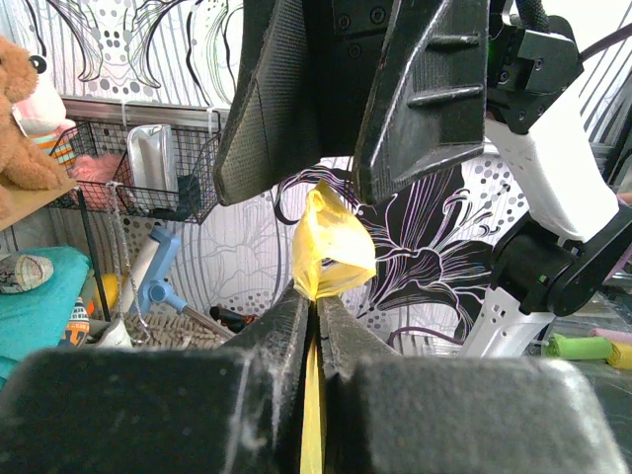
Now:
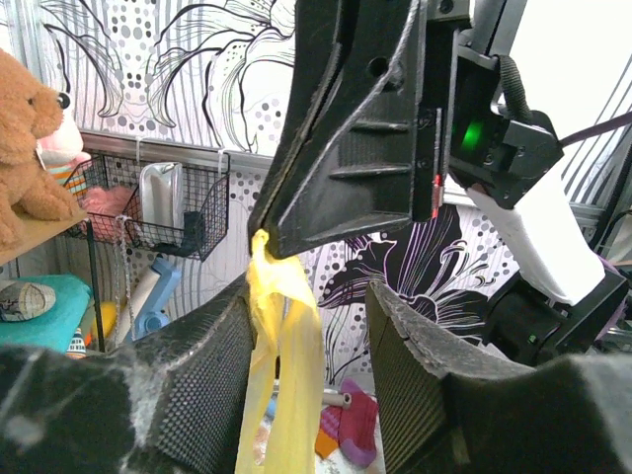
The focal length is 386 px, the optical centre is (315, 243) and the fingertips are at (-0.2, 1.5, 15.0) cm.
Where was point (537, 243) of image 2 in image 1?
[550, 175]
